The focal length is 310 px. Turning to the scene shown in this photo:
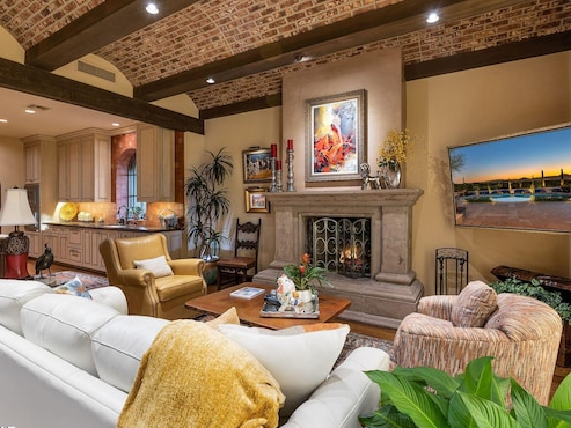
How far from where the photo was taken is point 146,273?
3093mm

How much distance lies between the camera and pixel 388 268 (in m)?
3.56

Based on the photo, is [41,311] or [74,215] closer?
[41,311]

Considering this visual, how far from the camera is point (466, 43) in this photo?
3.40 metres

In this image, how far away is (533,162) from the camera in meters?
2.71

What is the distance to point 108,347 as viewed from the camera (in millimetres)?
1072

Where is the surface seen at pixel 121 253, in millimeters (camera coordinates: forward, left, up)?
(3407, 1809, -436)

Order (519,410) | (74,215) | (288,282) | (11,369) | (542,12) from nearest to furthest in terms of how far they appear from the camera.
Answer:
1. (519,410)
2. (11,369)
3. (288,282)
4. (542,12)
5. (74,215)

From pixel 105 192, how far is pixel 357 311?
17.8 ft

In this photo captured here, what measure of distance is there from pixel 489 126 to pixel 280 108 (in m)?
2.79

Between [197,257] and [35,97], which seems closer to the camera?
[35,97]

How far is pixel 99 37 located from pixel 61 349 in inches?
114

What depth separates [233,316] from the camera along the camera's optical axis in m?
1.28

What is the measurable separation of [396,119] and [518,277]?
2028 mm

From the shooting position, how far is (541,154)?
2650 mm

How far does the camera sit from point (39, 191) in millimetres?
6400

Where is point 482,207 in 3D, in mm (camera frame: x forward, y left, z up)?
(3130, -1992, 68)

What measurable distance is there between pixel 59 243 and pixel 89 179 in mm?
1450

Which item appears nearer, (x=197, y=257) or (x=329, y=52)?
(x=329, y=52)

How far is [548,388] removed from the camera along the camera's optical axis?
1587mm

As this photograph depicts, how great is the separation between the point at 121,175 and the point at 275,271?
4206 mm

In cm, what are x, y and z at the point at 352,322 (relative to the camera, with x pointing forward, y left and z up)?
(346, -74, -120)

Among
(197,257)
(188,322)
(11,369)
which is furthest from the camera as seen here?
(197,257)
